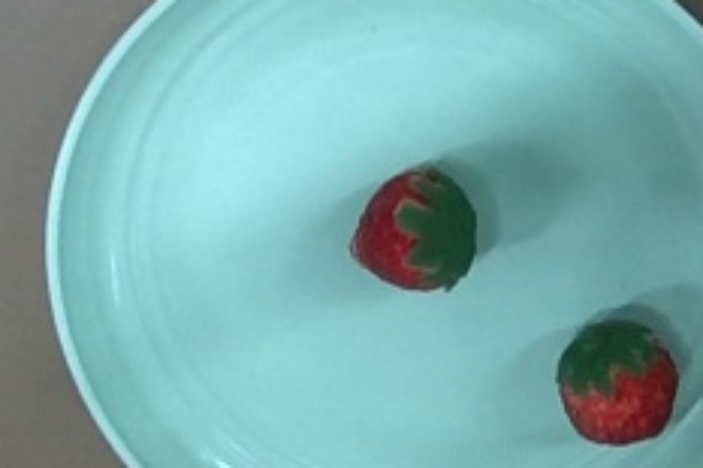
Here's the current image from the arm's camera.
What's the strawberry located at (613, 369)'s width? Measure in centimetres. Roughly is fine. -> 3 cm
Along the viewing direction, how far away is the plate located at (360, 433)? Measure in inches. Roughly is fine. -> 13 in
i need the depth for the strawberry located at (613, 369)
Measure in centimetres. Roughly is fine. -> 30 cm
